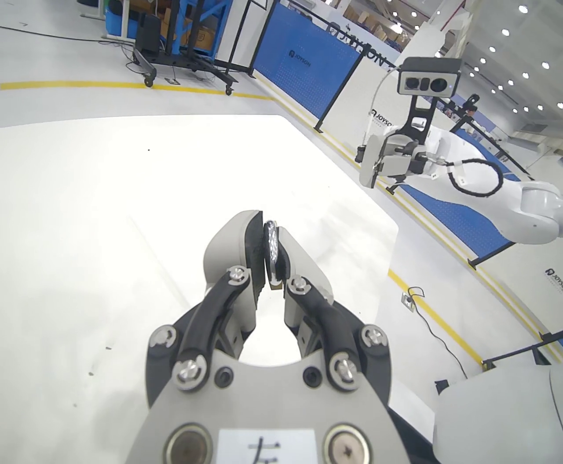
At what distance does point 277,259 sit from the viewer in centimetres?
10.8

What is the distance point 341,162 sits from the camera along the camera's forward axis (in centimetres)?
266.9

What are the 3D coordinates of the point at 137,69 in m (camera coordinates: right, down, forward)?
(-1.249, -1.491, 1.809)

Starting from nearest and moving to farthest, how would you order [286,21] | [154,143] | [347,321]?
[347,321] < [154,143] < [286,21]

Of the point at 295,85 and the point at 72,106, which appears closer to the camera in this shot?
the point at 72,106

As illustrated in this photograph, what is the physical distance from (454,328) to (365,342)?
7.741 ft

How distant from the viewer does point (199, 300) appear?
25.1cm

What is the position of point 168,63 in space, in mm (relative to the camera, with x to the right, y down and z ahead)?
(-1007, -1614, 1913)

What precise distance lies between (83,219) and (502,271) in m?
3.924

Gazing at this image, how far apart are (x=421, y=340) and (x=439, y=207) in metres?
1.951

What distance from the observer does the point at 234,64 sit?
9.247 feet

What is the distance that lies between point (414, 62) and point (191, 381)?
1.176ft

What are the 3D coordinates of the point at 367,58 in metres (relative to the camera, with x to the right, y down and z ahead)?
(1.105, -2.054, 2.369)

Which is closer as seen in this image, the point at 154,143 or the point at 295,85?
the point at 154,143

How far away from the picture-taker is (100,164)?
288mm

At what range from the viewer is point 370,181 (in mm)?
249

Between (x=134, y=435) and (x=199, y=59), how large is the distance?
114.08 inches

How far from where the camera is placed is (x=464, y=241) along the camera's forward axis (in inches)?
103.39

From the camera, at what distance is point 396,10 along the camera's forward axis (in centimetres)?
446.4

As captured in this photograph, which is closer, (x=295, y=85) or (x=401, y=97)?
(x=401, y=97)

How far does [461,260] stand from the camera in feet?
8.728

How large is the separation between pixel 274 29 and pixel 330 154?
189.1 cm

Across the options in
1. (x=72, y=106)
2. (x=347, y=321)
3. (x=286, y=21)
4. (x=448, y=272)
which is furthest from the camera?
(x=286, y=21)
